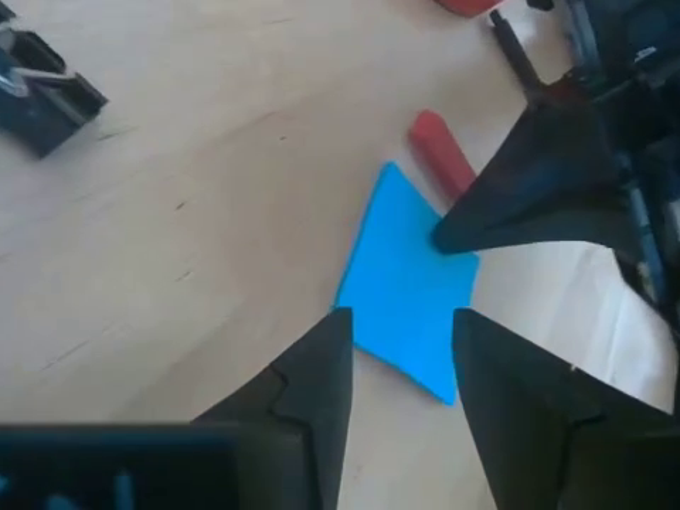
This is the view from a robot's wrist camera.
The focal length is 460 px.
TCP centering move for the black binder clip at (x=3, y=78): left 3.2 in and up 2.2 in
